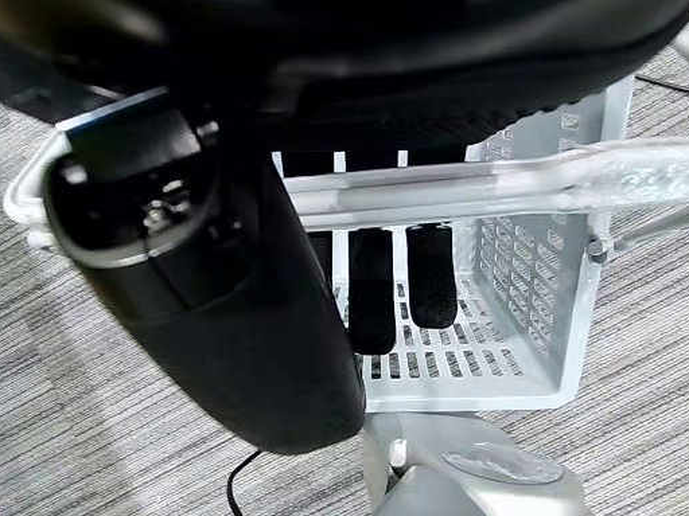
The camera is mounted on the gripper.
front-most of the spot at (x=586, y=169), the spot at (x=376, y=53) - the spot at (x=376, y=53)
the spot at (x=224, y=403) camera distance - 7.1 centimetres
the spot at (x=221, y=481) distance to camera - 57.8 centimetres
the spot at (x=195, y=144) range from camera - 5.4 centimetres
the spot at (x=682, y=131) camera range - 57.2 centimetres
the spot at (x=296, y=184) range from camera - 10.2 centimetres
